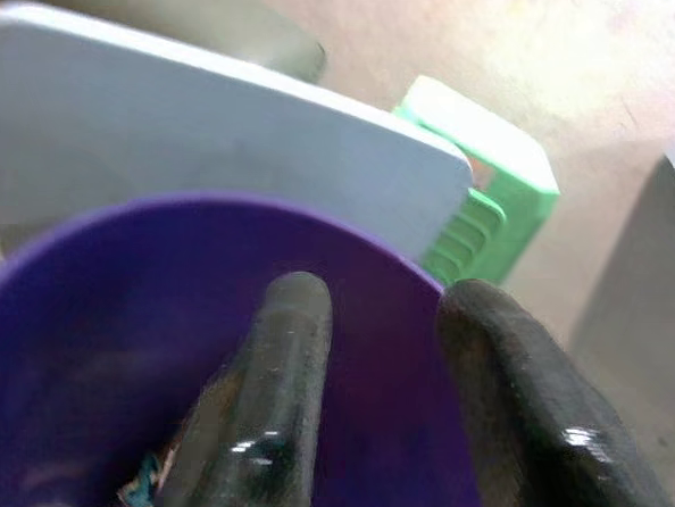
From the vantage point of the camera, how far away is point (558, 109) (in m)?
0.857

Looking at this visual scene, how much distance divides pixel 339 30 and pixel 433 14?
19.9cm

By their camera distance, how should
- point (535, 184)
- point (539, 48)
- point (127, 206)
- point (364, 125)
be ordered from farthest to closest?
point (539, 48) → point (535, 184) → point (364, 125) → point (127, 206)

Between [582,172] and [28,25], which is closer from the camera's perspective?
[28,25]

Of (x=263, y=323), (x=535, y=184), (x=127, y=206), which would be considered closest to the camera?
(x=263, y=323)

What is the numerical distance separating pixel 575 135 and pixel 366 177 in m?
0.653

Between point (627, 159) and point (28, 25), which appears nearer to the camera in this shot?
point (28, 25)

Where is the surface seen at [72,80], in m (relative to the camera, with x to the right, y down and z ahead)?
(-0.157, -0.103, 0.277)

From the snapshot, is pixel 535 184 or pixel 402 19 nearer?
pixel 535 184

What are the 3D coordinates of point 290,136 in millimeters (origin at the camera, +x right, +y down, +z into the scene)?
(-35, -87, 349)

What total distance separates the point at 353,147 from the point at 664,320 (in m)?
0.852

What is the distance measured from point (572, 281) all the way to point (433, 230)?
0.634m

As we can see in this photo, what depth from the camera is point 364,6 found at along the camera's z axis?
36.61 inches

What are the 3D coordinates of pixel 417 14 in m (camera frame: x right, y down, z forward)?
(0.156, -0.465, 0.895)

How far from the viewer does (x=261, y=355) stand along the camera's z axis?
0.066m

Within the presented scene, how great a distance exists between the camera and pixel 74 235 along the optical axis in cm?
21.2

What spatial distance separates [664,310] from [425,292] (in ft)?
2.670

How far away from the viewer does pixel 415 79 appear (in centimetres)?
93.6

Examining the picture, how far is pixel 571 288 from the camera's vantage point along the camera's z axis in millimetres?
950

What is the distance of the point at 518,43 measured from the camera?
84.6 cm

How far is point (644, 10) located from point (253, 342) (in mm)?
968

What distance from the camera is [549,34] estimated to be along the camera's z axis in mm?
823

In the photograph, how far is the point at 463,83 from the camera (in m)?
0.904
